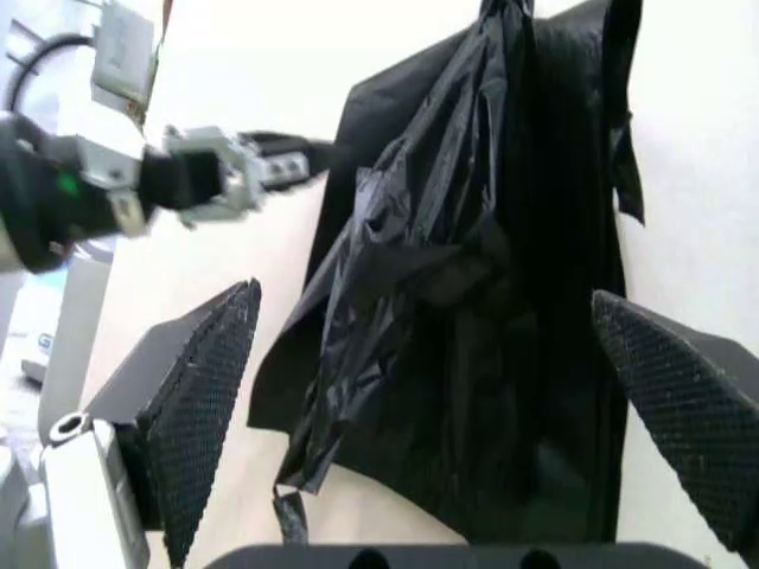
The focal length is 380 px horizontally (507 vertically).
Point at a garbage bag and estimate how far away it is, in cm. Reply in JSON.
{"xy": [435, 364], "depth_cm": 36.0}
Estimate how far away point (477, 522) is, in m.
0.333
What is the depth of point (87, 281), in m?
0.909
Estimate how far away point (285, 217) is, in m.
0.496
